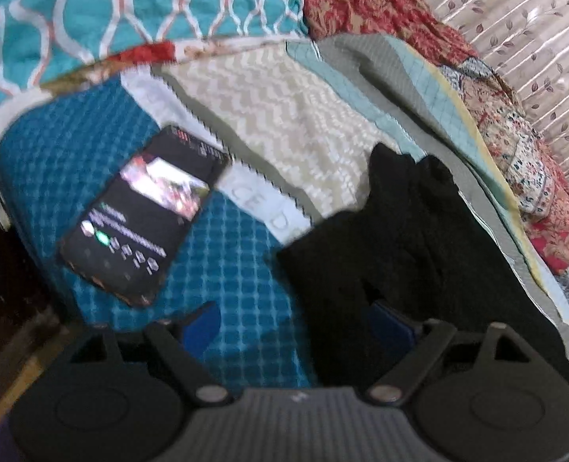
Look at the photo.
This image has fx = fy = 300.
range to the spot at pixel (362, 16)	23 inches
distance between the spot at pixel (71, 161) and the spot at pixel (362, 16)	28 inches
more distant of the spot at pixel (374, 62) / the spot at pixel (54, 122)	the spot at pixel (374, 62)
